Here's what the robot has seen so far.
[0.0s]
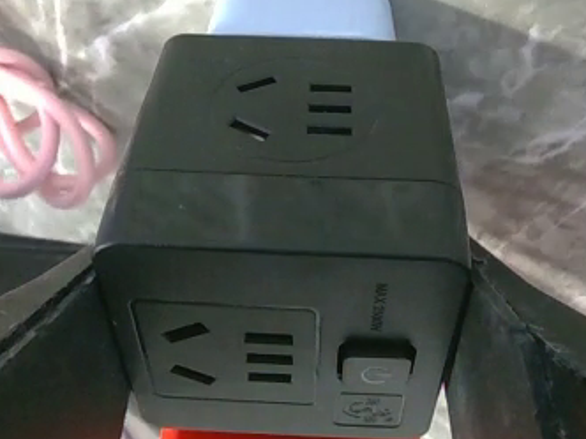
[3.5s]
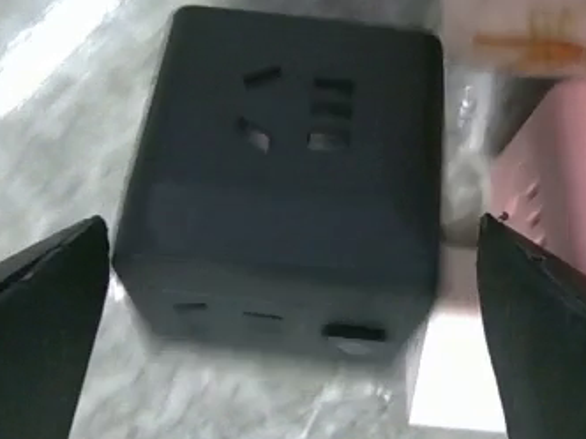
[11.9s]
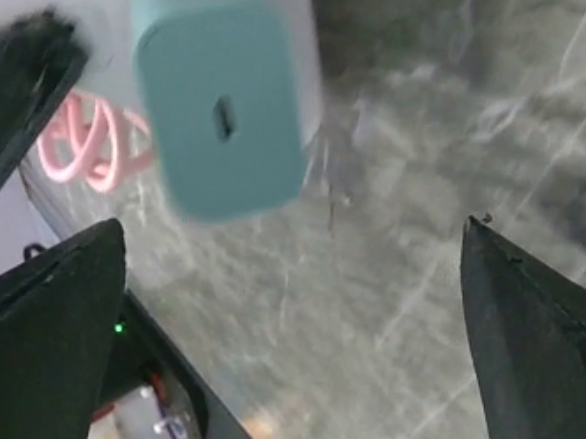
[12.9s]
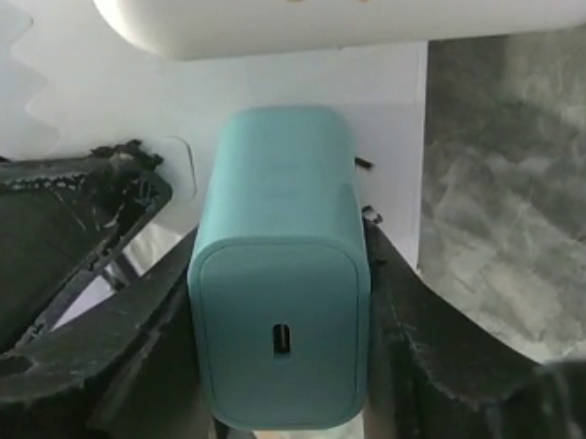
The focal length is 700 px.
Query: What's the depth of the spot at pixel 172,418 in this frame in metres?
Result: 0.109m
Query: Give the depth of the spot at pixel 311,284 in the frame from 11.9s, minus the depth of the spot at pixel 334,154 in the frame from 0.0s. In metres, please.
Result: 0.150m
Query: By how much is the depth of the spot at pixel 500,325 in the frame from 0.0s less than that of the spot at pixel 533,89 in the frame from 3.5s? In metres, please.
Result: 0.090m
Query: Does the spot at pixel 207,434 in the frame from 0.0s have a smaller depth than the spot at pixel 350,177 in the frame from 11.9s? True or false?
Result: true
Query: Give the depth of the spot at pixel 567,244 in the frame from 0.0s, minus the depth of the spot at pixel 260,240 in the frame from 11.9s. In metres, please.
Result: -0.118m
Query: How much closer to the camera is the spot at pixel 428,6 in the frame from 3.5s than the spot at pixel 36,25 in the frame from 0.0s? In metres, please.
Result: 0.126m
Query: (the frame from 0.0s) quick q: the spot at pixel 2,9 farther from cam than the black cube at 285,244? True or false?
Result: true
